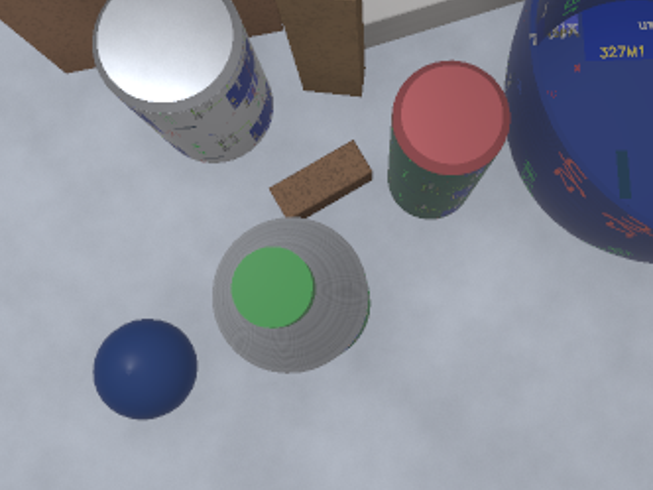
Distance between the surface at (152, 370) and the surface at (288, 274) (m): 0.16
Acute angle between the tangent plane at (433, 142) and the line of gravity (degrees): 90
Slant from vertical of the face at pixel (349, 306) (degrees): 32
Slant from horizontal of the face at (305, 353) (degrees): 58
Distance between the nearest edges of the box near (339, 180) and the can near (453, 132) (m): 0.01
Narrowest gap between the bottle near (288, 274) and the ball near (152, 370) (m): 0.04
